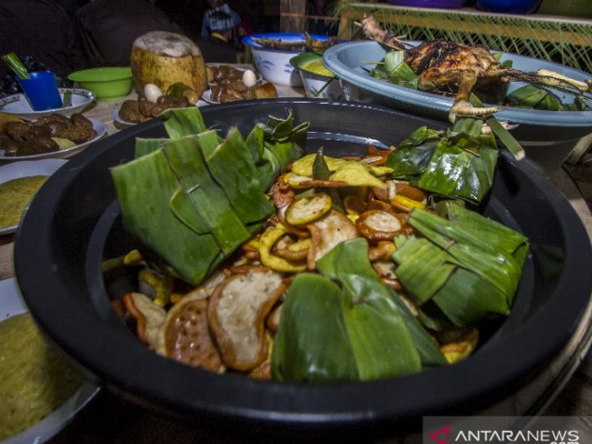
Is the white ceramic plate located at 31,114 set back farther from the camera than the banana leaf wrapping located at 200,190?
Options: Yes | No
Yes
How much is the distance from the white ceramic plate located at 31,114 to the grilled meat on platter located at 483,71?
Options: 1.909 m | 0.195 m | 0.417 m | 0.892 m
0.892 m
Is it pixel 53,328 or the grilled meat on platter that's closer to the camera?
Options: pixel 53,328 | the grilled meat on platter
pixel 53,328
